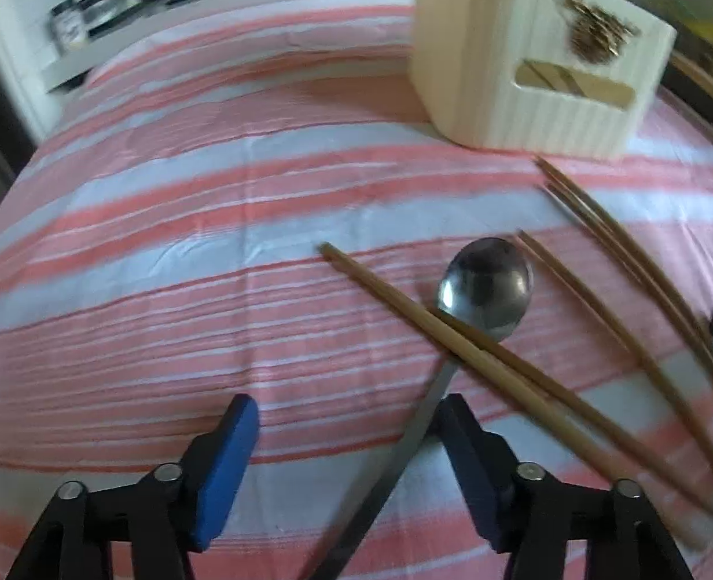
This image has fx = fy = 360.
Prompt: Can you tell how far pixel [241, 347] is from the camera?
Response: About 5.2 in.

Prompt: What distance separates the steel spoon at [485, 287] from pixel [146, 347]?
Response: About 5.5 in.

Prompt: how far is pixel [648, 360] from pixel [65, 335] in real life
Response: About 11.1 in.

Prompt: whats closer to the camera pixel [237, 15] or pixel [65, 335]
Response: Pixel [65, 335].

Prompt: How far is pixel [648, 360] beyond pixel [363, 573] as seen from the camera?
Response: About 1.3 in.

